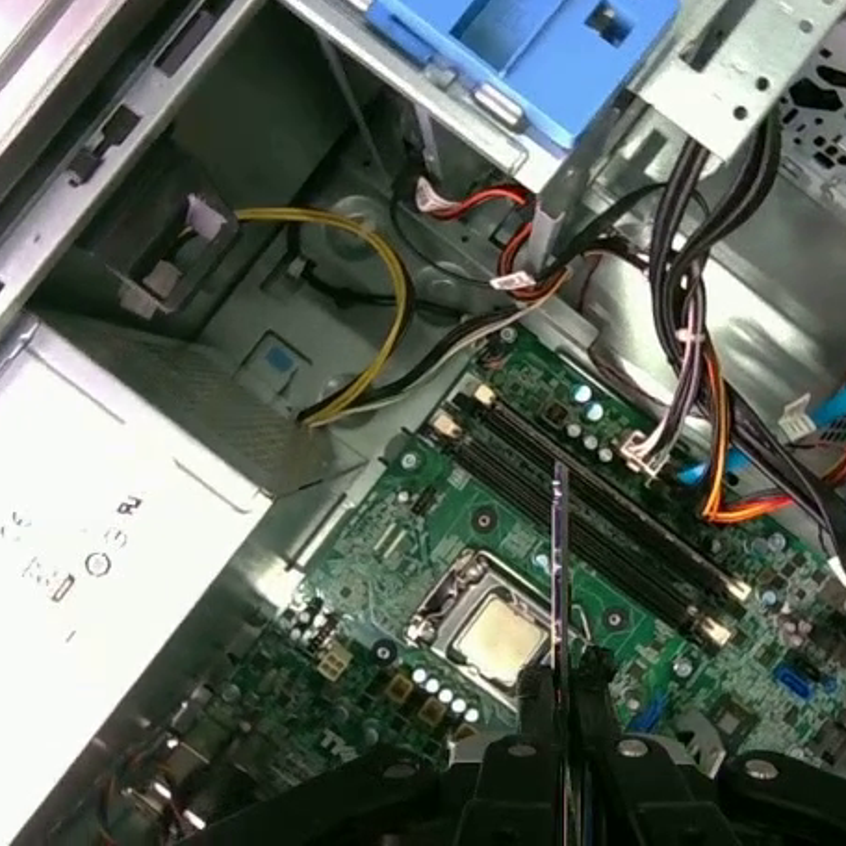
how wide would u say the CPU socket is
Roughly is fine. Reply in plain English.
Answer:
Width-wise, the CPU socket comes in at 6cm.
